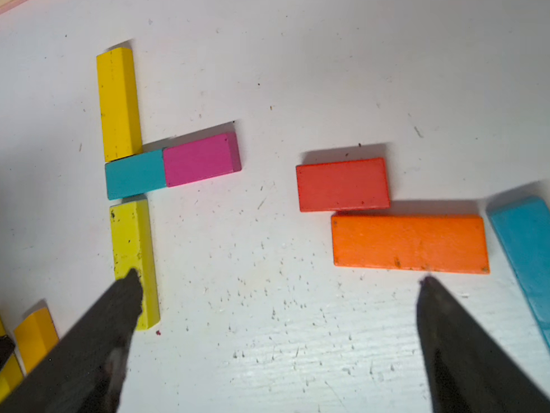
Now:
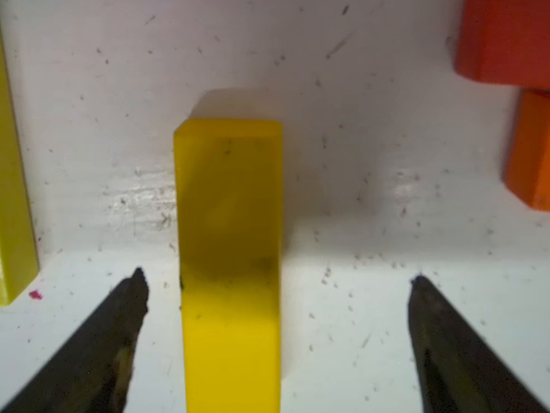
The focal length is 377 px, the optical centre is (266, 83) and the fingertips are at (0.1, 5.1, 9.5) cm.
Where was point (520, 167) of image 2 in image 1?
[333, 247]
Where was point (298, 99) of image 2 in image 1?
[250, 227]
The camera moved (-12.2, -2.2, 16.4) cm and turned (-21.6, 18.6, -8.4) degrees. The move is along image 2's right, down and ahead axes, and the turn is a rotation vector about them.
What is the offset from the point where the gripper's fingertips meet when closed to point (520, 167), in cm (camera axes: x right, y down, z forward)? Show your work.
Same point in image 1: (333, 247)
Lens distortion: small
Without the rotation = (333, 247) rotated by (21.6, -18.6, 8.4) degrees = (195, 94)
Parallax in x = 195 - 520 = -325 px
Pixels from centre = 195 - 266 = -71 px
Depth = (focal length * move right - pixels from centre * move ahead) / parallax = (377 * (-12.2) - (-71) * 16.4) / (-325) = (-4599.4 - (-1164.4)) / (-325) = -3435 / (-325) = 10.6 cm
Right of the camera ~ 7.1 cm
Down from the camera ~ 2.2 cm
Offset = (right, down, depth) - fingertips = (7.1, 2.2, 10.6) - (0.1, 5.1, 9.5) = (7.0, -2.9, 1.1) cm
Is that point where the fingertips would close? no
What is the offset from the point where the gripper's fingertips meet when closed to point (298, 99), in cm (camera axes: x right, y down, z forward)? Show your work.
Same point in image 1: (250, 227)
Lens distortion: small
Without the rotation = (250, 227) rotated by (21.6, -18.6, 8.4) degrees = (114, 69)
Parallax in x = 114 - 298 = -184 px
Pixels from centre = 114 - 266 = -152 px
Depth = (focal length * move right - pixels from centre * move ahead) / parallax = (377 * (-12.2) - (-152) * 16.4) / (-184) = (-4599.4 - (-2492.8)) / (-184) = -2106.6 / (-184) = 11.4 cm
Right of the camera = (x - centre x) * depth / focal length = (298 - 266) * 11.4 / 377 = 1.0 cm
Down from the camera = (y - centre y) * depth / focal length = (99 - 83) * 11.4 / 377 = 0.5 cm
Offset = (right, down, depth) - fingertips = (1.0, 0.5, 11.4) - (0.1, 5.1, 9.5) = (0.9, -4.6, 1.9) cm
Is that point where the fingertips would close? no
